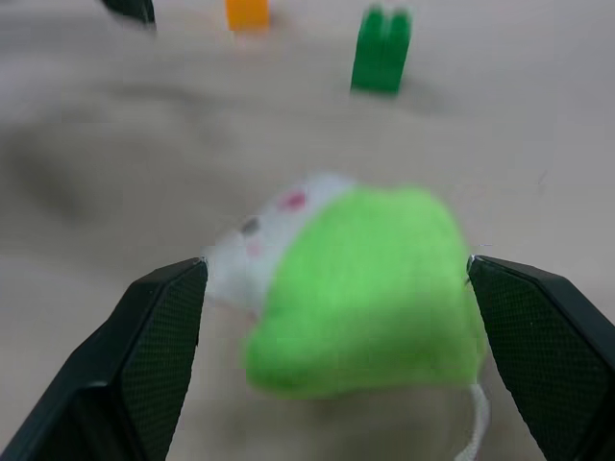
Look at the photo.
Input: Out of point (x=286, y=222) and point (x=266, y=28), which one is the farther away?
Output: point (x=266, y=28)
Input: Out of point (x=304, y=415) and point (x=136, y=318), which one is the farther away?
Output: point (x=304, y=415)
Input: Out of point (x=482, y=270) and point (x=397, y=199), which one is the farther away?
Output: point (x=397, y=199)
